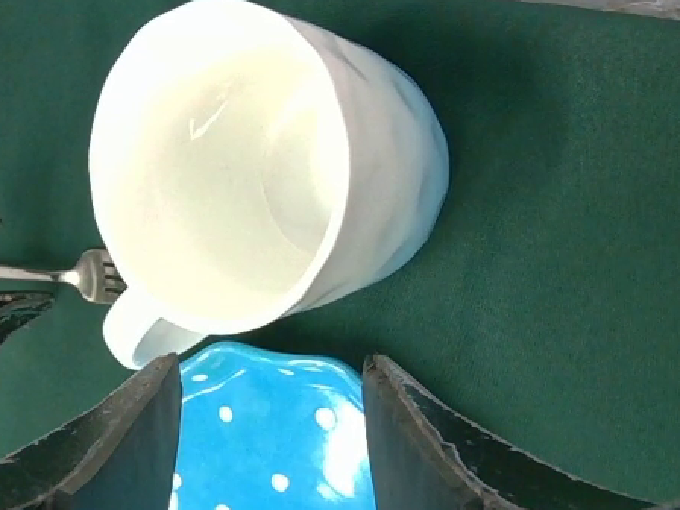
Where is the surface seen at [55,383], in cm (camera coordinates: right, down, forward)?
(-15.6, 7.0, 34.2)

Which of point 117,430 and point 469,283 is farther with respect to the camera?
point 469,283

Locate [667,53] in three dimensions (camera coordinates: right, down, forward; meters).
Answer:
(0.093, -0.057, 0.200)

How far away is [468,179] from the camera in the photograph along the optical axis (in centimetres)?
23.0

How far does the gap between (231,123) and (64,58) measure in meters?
0.14

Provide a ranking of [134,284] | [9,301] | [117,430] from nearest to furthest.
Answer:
[117,430] → [134,284] → [9,301]

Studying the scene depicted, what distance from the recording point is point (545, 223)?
220 millimetres

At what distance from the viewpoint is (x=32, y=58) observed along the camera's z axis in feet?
1.06

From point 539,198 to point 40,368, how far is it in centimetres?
27.5

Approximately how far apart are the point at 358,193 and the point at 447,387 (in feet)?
0.35

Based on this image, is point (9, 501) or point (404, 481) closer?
point (9, 501)

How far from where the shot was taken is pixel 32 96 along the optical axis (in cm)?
32.7

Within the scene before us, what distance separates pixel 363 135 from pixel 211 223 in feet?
0.25

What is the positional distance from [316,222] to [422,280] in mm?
46

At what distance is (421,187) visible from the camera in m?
0.20

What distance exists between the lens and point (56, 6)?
12.29 inches

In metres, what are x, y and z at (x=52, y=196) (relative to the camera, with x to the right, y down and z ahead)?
(-0.149, -0.030, 0.329)

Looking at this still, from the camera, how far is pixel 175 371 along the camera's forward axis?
0.13 meters

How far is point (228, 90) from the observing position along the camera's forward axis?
0.21 meters

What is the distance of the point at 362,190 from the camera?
0.535ft

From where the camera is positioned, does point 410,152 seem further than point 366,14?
No

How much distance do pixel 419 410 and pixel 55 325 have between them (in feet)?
0.93

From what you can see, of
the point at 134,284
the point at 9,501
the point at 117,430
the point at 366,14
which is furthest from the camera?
the point at 366,14
